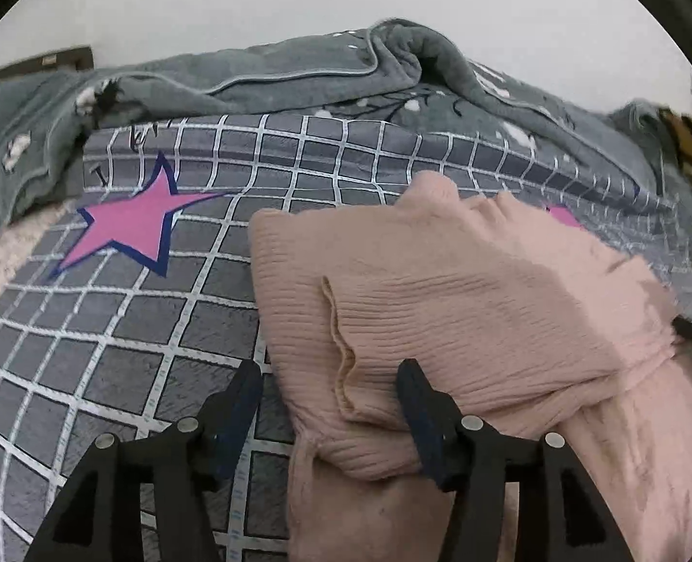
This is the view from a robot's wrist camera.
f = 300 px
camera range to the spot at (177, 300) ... 6 inches
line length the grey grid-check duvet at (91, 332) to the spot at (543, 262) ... 13 inches
